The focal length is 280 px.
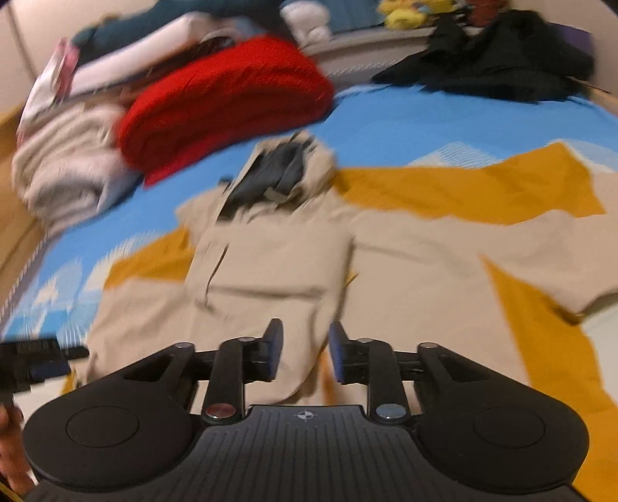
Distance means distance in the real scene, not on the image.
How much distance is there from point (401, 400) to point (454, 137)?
518mm

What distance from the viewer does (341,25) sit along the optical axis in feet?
4.23

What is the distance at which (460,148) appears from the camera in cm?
41.1

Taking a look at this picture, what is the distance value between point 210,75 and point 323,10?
765mm

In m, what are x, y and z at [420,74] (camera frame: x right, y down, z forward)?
(0.336, -0.530, 0.673)

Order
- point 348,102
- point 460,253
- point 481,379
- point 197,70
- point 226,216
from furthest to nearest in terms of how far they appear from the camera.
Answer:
point 348,102
point 197,70
point 226,216
point 460,253
point 481,379

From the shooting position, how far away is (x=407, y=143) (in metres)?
0.47

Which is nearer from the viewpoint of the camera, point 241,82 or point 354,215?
point 354,215

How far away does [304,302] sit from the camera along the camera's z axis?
10.90 inches

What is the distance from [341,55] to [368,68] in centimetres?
11.9

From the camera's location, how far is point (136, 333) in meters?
0.31

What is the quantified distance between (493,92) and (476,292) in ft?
1.99

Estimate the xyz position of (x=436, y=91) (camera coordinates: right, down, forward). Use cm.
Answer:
(34.8, -43.7, 62.1)

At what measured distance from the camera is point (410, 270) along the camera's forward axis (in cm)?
27.2

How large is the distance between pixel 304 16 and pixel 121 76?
72.7 centimetres

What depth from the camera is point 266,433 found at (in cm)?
5.0

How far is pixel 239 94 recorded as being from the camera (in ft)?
1.90

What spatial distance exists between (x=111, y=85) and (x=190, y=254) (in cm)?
68.8

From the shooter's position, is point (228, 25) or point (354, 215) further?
point (228, 25)

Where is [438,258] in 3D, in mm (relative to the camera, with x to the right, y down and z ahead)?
(134, 2, 269)

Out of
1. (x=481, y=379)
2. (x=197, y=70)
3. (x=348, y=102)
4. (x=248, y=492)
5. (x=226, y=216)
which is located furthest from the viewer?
(x=348, y=102)

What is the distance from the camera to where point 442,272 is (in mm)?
257

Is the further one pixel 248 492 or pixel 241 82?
pixel 241 82
